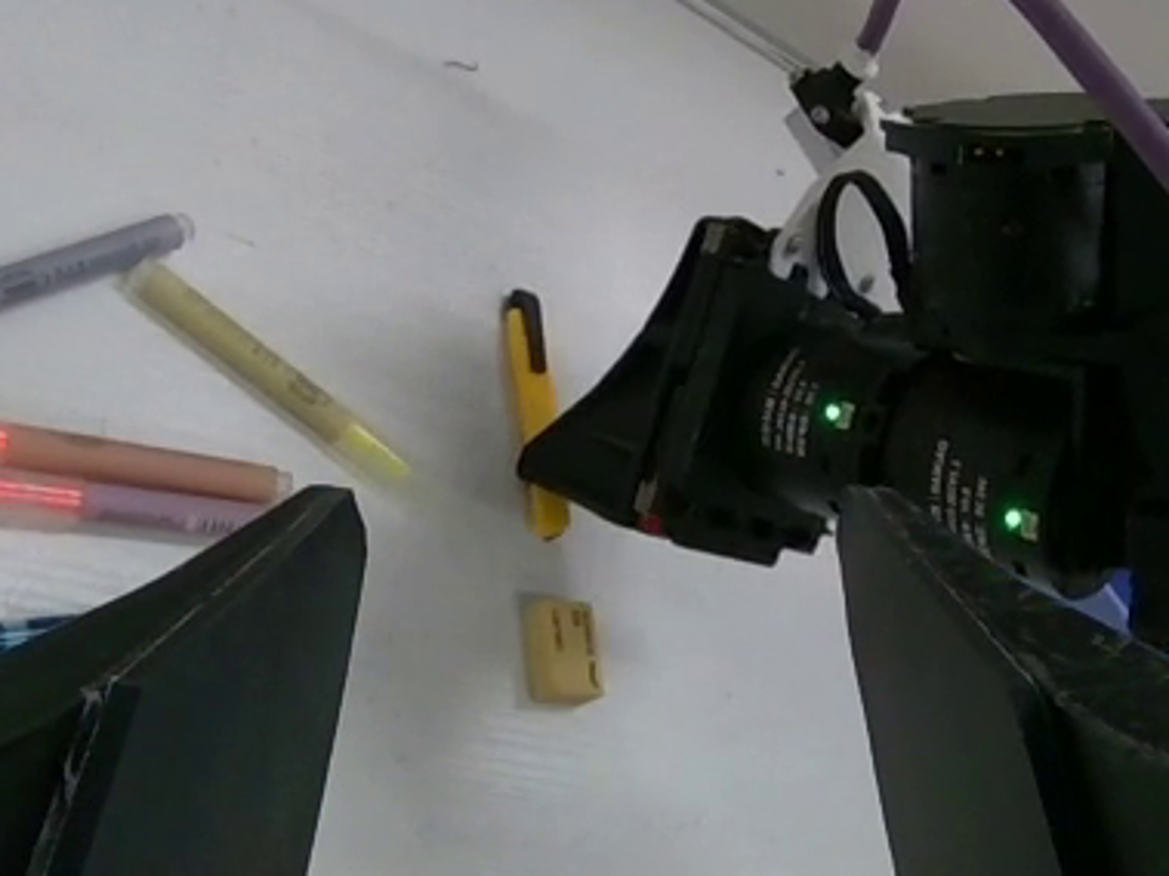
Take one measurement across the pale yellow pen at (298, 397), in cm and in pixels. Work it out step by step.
Real span ≈ 10.5 cm
Endpoints: (134, 271), (403, 478)
Apparent span = √((403 − 134)² + (478 − 271)²) = 339 px
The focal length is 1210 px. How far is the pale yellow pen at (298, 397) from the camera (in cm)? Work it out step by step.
Depth = focal length × real span / apparent span = 1210 × 10.5 / 339 = 37.5 cm
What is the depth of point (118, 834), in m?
0.082
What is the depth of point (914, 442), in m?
0.304
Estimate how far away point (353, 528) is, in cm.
15.2
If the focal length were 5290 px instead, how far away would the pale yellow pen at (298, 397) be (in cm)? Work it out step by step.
Depth = focal length × real span / apparent span = 5290 × 10.5 / 339 = 163.8 cm
